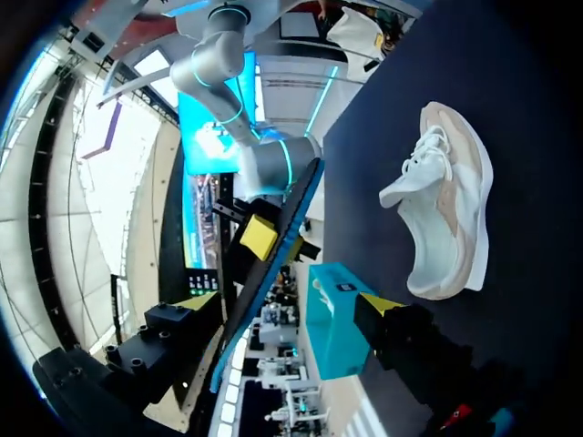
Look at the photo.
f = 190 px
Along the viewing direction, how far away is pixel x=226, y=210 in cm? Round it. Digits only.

21

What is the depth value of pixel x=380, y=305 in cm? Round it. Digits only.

8

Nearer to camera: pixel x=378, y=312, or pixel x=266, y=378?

pixel x=378, y=312

